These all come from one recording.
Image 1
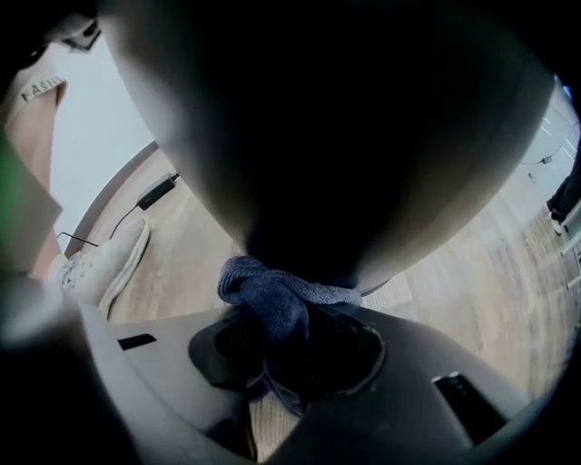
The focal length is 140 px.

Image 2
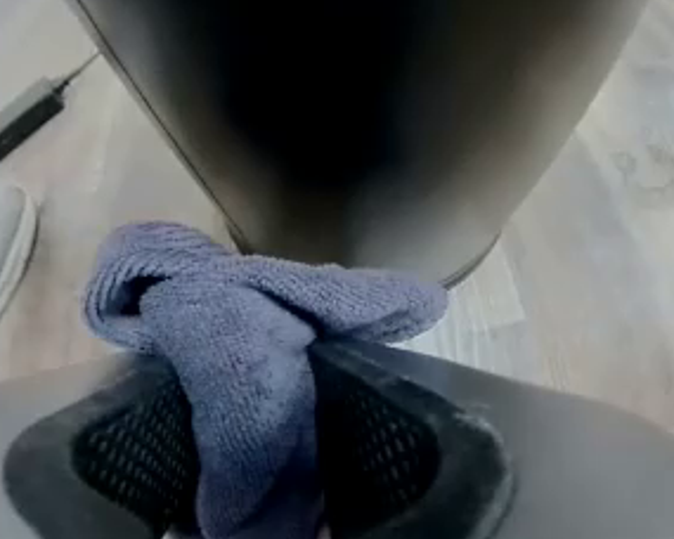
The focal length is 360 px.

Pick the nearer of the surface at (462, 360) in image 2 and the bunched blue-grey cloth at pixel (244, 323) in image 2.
The bunched blue-grey cloth at pixel (244, 323) in image 2.
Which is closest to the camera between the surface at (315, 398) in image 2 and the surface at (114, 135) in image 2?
The surface at (315, 398) in image 2.
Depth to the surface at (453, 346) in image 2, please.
About 23.1 centimetres.
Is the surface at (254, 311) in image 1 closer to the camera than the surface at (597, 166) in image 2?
Yes.
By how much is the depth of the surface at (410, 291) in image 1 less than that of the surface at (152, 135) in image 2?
19.2 centimetres.
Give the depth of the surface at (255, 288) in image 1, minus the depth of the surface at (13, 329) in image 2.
-18.6 centimetres.
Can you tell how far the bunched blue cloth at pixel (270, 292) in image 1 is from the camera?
About 6.3 centimetres.
